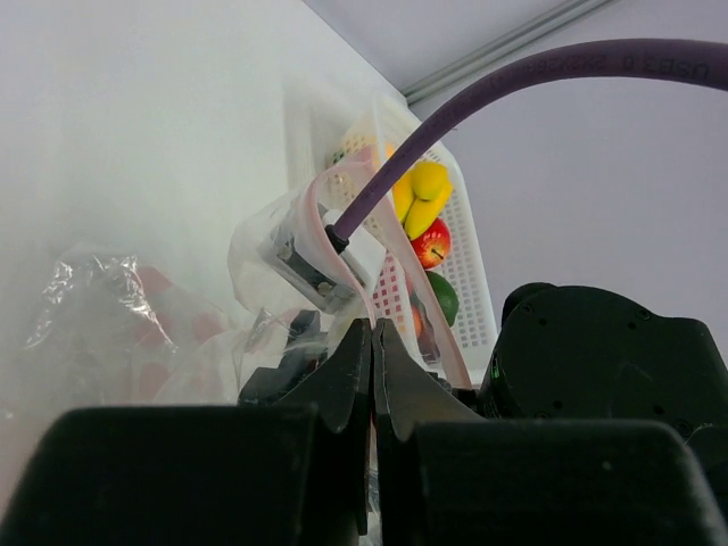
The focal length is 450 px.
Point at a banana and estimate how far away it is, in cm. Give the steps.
Pixel: (423, 213)
Edges: (415, 199), (437, 215)
Size in the image = √((437 − 415)² + (215 − 199)²) = 27 px
True size ≈ 3.6 cm
Depth = focal length × true size / size in the image = 450 × 3.6 / 27 = 60.0 cm
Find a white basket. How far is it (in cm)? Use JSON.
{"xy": [461, 266], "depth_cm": 67.3}
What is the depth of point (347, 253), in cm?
16.5
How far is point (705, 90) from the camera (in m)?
0.665
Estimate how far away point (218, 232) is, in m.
0.396
